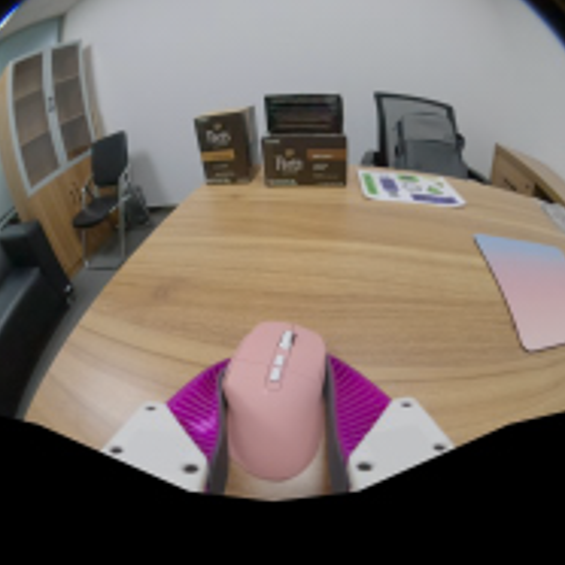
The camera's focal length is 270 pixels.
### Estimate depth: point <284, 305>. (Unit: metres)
0.262

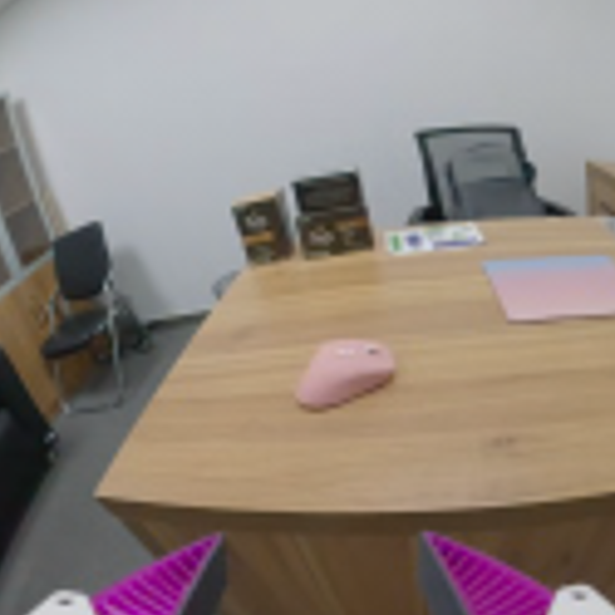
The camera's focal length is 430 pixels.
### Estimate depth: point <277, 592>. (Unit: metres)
0.473

